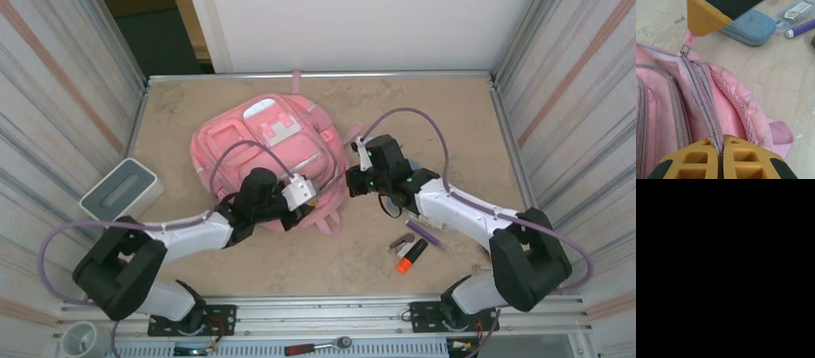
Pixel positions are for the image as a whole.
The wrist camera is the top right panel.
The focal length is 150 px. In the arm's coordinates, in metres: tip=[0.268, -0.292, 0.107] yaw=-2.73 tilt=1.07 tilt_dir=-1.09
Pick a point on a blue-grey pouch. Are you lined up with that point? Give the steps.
Blue-grey pouch: at (750, 26)
Where the gripper would land if lowered vertically: (719, 141)
Error right in the image ~ 0.045 m
Error up in the image ~ 0.206 m
Image right, in the arm's axes = (cos(yaw), sin(yaw)) = (cos(-2.73), sin(-2.73)) = (-0.916, -0.400)
Image up, in the arm's axes = (-sin(yaw), cos(yaw)) = (0.400, -0.916)
Move = error right * image right + error up * image up = 0.045 * (-0.916, -0.400) + 0.206 * (0.400, -0.916) = (0.041, -0.207) m
New position = tip + move = (0.268, -0.292) + (0.041, -0.207) = (0.309, -0.499) m
Length of the move = sqrt(0.041**2 + (-0.207)**2) = 0.211 m
Lined up (within 0.02 m)? 0.211 >= 0.02, so no
